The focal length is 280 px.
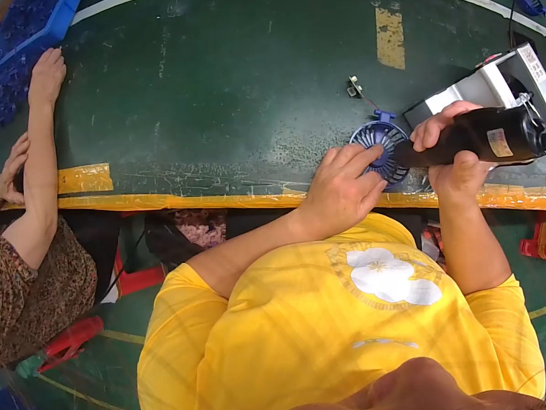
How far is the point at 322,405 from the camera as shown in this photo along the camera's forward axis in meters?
0.080

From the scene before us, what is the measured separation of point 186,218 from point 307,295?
0.723 metres

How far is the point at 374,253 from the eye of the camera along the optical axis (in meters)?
0.293

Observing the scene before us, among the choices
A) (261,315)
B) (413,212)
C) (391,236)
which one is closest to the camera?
(261,315)

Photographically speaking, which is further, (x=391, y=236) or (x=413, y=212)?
(x=413, y=212)

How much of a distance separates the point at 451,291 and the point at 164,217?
84.9cm

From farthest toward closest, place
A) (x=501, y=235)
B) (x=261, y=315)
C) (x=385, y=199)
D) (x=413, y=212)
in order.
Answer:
(x=501, y=235) > (x=413, y=212) > (x=385, y=199) > (x=261, y=315)

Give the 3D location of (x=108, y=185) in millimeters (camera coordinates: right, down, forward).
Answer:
(-272, -33, 402)

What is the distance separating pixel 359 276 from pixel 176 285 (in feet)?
0.762

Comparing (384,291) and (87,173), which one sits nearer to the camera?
(384,291)

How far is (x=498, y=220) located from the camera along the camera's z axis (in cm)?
99.5

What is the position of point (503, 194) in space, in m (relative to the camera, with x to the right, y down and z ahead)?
(0.378, -0.020, 0.348)

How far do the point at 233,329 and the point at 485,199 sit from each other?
0.412m

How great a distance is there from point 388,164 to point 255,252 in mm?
219

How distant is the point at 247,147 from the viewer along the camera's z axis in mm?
387

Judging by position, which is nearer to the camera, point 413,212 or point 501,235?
point 413,212

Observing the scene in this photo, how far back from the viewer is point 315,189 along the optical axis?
34.6 cm

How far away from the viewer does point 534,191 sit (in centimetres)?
33.5

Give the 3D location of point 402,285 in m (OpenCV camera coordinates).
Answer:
(0.131, 0.082, 0.255)

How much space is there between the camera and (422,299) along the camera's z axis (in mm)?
237

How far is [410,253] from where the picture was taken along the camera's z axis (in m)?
0.292

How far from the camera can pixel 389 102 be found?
363 millimetres

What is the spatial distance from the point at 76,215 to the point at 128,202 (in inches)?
19.19
